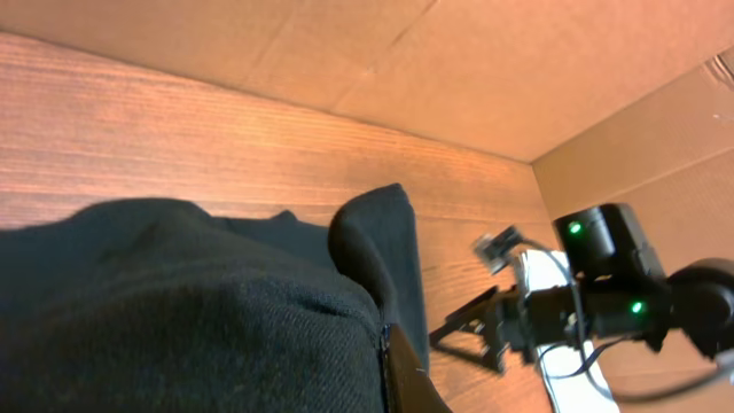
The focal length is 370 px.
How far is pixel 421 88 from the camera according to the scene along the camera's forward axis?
23.24 inches

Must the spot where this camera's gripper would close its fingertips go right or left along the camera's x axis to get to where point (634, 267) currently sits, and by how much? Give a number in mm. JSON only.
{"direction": "right", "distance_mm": 253}

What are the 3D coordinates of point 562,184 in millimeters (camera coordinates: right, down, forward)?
(502, -61, 959)

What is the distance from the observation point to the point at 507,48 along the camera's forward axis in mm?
546

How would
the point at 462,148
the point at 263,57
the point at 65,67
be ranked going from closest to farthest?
the point at 65,67 < the point at 263,57 < the point at 462,148

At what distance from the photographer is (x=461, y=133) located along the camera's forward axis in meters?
0.765

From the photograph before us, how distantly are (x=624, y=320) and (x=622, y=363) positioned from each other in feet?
2.113

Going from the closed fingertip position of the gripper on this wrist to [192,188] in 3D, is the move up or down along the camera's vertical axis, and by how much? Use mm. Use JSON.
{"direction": "up", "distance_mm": 55}

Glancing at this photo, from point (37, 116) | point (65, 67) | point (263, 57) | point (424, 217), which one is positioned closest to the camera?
point (37, 116)

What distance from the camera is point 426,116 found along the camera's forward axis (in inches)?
26.44

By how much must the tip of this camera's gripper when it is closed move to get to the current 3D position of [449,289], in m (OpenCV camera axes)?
(0.138, 0.105, 0.535)

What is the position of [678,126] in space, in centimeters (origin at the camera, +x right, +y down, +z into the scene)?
(65.5, -17.1, 77.9)

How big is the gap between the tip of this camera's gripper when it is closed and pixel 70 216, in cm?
36.4

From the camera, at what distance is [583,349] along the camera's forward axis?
0.361 m

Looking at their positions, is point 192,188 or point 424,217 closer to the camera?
point 192,188

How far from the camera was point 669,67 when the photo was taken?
711mm

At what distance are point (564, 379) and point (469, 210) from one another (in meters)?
0.393

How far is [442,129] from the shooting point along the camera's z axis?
2.396 ft

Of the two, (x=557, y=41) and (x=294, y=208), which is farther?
(x=557, y=41)

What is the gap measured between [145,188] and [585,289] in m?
0.462

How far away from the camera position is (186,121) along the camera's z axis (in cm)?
44.0

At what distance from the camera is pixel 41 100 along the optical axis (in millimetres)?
355

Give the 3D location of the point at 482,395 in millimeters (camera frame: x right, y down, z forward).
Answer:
(183, 301, 593)

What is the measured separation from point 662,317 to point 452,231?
38.8 cm

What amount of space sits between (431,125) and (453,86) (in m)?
0.112

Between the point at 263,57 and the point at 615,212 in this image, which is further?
the point at 263,57

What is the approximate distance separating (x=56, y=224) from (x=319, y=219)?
280 mm
